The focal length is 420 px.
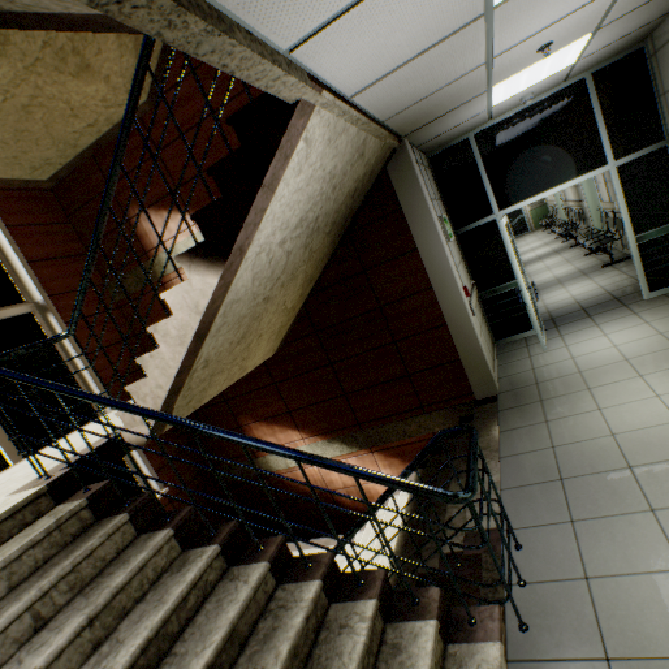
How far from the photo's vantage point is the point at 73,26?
2.03 meters

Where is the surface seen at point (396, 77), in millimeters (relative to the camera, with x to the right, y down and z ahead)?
(441, -1766, 2990)

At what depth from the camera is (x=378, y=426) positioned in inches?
234

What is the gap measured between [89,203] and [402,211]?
185 inches

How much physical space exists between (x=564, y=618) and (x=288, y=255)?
3.35 m

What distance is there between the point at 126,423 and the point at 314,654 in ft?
8.23

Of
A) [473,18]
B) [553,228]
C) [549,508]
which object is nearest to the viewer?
[473,18]

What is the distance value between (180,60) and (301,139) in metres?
3.79

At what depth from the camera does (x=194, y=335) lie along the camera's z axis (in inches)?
125

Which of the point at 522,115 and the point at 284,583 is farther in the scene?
the point at 522,115

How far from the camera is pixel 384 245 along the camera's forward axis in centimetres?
521

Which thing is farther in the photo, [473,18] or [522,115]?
[522,115]

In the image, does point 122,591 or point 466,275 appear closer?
point 122,591

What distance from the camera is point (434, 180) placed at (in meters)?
6.62

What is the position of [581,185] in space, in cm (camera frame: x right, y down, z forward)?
(680, -405, 1132)

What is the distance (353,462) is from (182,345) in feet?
12.8

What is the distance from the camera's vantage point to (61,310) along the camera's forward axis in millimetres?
6101

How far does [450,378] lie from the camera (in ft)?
17.7

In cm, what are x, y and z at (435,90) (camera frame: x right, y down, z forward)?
(87, -206, 364)

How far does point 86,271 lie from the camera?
3432 millimetres

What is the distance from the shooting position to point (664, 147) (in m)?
5.53

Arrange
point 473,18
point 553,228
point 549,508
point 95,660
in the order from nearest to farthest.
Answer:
point 95,660
point 473,18
point 549,508
point 553,228

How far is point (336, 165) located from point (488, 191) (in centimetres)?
378
